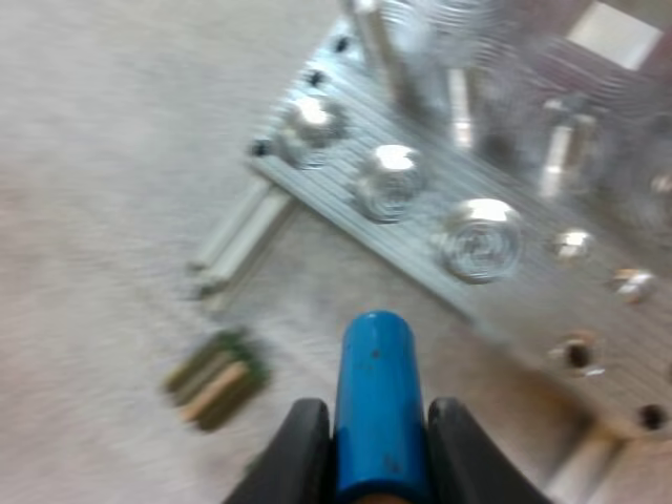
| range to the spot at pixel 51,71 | 17.0 in |
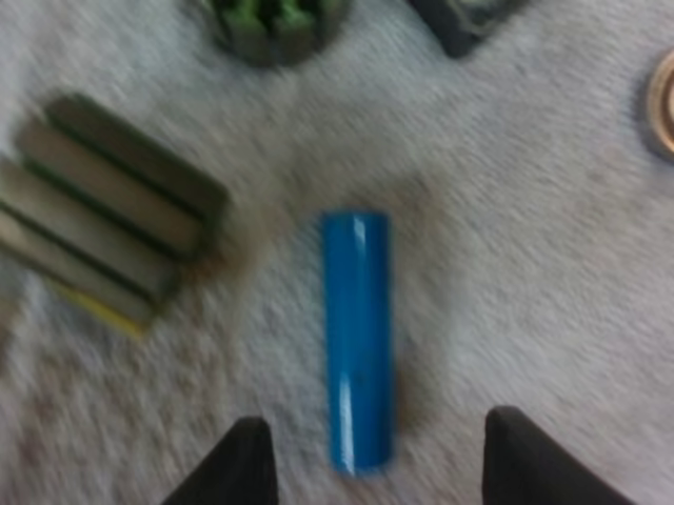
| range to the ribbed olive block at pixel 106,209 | 5.0 in |
